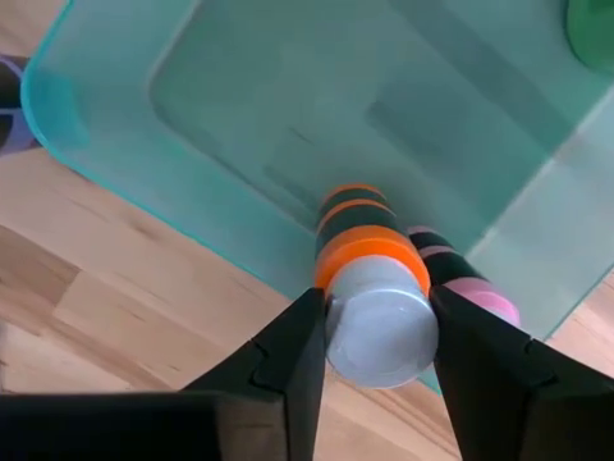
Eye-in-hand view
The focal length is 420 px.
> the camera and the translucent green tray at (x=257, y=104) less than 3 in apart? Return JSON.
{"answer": false}
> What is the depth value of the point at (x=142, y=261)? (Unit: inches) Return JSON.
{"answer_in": 7.9}
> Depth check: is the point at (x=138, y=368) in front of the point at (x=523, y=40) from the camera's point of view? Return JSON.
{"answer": false}
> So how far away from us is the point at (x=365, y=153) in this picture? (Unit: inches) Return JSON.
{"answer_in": 7.4}
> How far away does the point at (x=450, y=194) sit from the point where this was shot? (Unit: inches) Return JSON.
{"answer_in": 7.7}
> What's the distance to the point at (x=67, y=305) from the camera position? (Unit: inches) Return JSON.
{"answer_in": 8.2}
